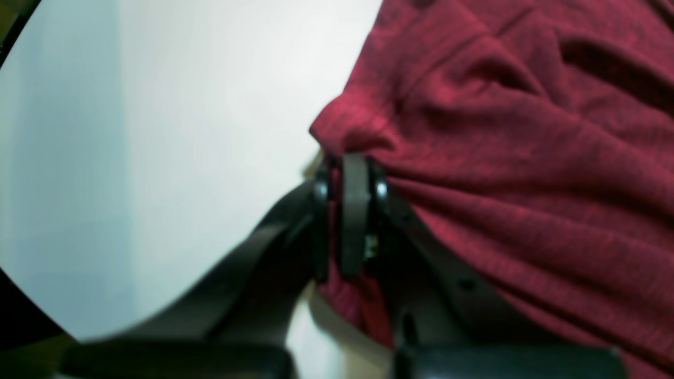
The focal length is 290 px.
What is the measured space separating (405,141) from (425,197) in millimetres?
26

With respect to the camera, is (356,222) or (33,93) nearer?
(356,222)

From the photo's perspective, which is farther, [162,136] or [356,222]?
[162,136]

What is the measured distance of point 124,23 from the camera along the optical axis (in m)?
0.149

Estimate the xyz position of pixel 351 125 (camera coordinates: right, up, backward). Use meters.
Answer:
(0.004, 0.028, -0.118)

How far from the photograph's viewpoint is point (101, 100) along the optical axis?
0.460ft

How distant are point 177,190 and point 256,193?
1.44 inches

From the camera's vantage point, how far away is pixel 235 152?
131 millimetres

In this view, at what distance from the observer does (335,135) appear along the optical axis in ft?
0.382

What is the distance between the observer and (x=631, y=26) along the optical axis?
0.122 metres

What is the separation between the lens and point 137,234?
0.127 m

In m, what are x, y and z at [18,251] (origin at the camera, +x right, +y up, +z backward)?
(-0.153, -0.028, -0.132)

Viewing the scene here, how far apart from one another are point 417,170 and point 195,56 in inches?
4.78

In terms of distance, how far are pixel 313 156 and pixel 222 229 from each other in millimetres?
52

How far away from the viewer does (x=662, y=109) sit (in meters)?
0.114

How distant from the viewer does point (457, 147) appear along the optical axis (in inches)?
4.69

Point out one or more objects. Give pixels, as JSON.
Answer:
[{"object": "t-shirt", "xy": [526, 158]}]
